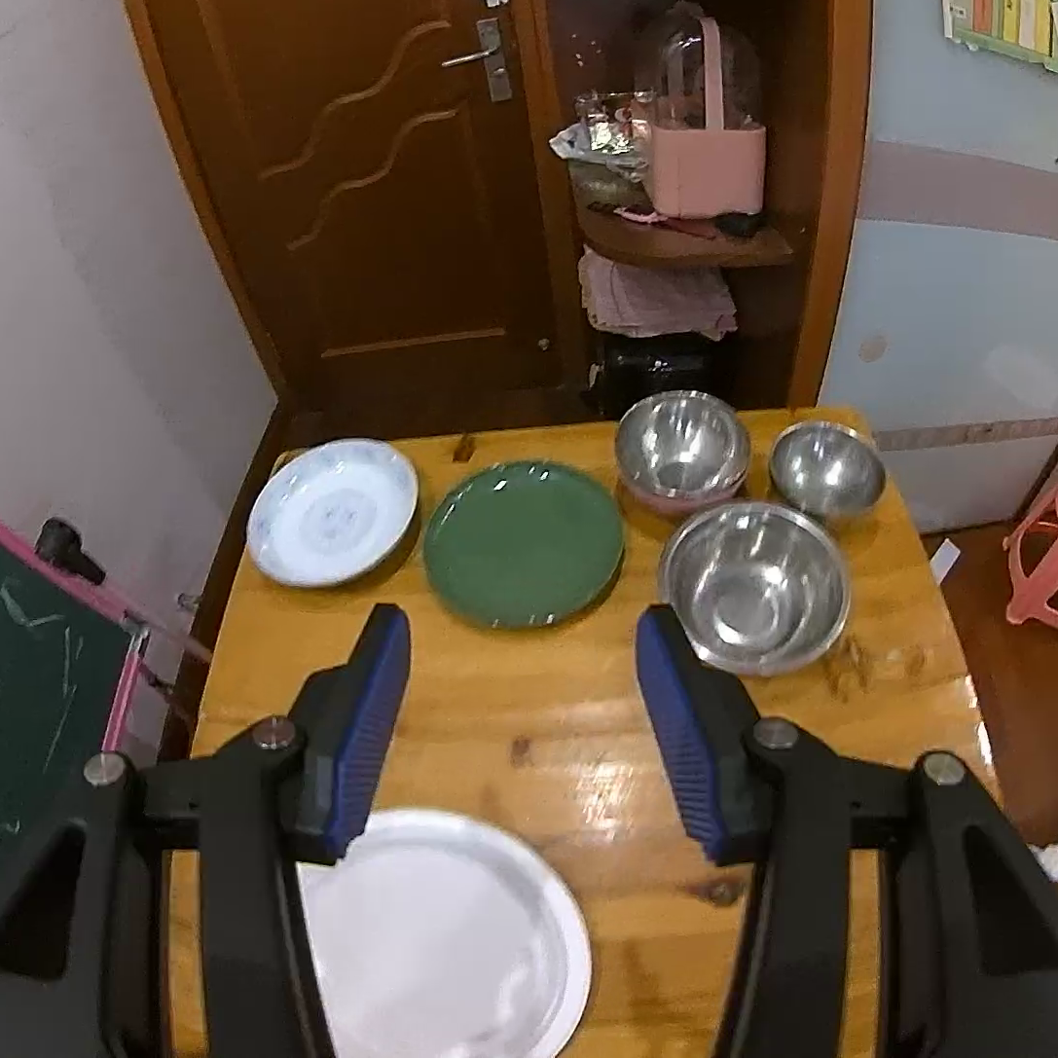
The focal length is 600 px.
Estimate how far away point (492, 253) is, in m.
1.403
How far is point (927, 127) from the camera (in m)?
0.542
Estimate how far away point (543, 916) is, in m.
0.303
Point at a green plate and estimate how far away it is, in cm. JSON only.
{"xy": [523, 541], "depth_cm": 52.5}
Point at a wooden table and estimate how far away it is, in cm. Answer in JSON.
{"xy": [569, 726], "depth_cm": 41.1}
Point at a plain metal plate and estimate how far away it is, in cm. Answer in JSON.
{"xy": [439, 931], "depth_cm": 30.9}
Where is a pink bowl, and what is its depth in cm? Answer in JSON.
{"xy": [680, 450], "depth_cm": 53.0}
